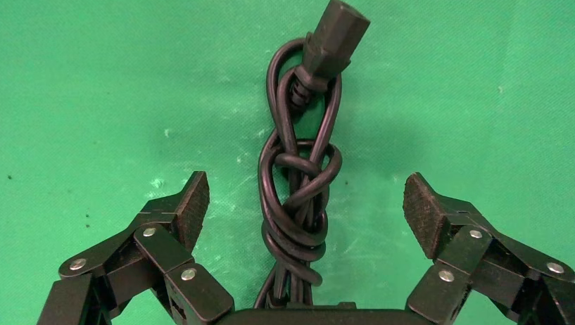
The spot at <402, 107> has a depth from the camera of 7.1 in.
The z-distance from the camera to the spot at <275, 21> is 6.8 in.
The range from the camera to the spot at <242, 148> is 7.2 in.
